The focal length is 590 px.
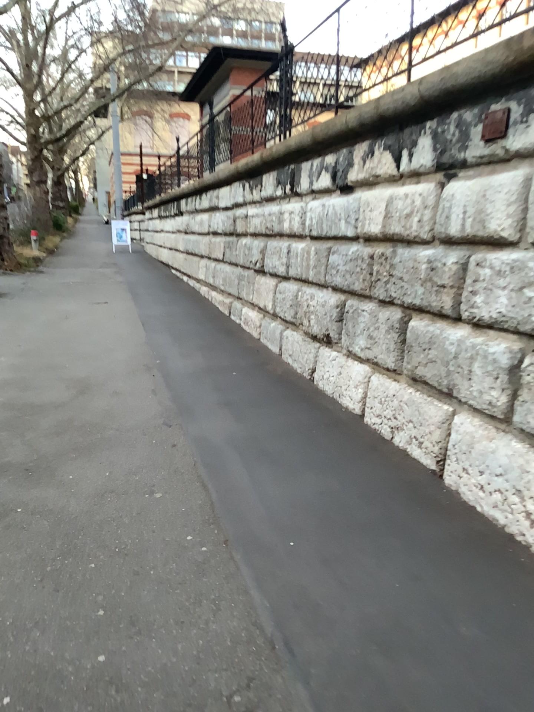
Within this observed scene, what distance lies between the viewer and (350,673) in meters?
1.94

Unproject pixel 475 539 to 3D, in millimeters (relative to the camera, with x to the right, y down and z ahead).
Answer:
(992, 906, 2783)

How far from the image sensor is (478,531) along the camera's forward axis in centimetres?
286

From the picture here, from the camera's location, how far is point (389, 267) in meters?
4.24

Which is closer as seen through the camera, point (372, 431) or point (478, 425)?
point (478, 425)

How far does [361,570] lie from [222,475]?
1.17 meters

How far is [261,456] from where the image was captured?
3744 mm

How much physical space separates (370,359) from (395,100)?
6.02 ft

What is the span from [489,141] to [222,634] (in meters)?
2.80

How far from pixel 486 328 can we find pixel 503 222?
56 centimetres

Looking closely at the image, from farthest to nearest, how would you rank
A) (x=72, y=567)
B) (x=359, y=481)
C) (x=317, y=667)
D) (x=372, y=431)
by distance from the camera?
(x=372, y=431) > (x=359, y=481) > (x=72, y=567) > (x=317, y=667)

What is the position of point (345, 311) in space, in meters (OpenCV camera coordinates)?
(0.66, -0.30, 4.89)

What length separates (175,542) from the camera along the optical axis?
9.04 feet

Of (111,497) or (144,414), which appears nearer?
(111,497)

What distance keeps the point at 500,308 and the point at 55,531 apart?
252 cm

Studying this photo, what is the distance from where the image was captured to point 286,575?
2.48 metres

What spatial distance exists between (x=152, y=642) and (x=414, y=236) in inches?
115

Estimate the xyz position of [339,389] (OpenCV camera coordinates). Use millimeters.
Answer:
(615, 345, 4922)

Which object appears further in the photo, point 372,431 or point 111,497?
point 372,431

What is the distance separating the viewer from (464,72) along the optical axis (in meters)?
3.29

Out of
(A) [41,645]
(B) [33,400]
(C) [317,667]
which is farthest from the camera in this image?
(B) [33,400]

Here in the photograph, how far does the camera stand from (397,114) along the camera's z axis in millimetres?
4020

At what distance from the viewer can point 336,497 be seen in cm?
319
